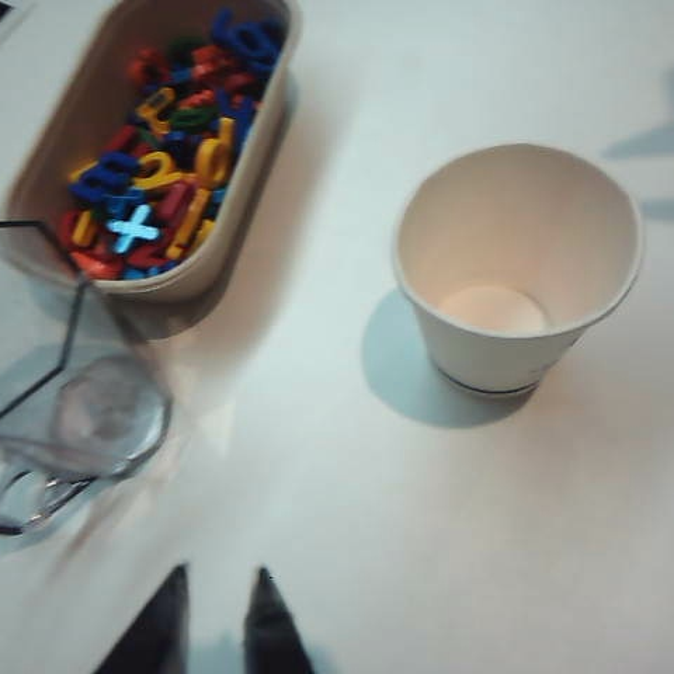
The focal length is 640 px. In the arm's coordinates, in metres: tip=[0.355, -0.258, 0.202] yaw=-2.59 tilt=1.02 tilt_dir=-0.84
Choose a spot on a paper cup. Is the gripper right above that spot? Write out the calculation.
Paper cup: pixel (516, 267)
Spot straight below the gripper: (376, 646)
Gap right in the image ≈ 0.069 m
Gap up in the image ≈ 0.141 m
Image right, in the arm's axes = (cos(yaw), sin(yaw)) = (cos(-2.59), sin(-2.59)) = (-0.852, -0.524)
Image up, in the arm's axes = (-sin(yaw), cos(yaw)) = (0.524, -0.852)
Move = gap right * image right + gap up * image up = 0.069 * (-0.852, -0.524) + 0.141 * (0.524, -0.852) = (0.015, -0.156) m
Target = tip + move = (0.355, -0.258) + (0.015, -0.156) = (0.370, -0.414) m
Length of the move = sqrt(0.015^2 + (-0.156)^2) = 0.157 m
Lined up (within 0.02 m)? 0.157 >= 0.02, so no
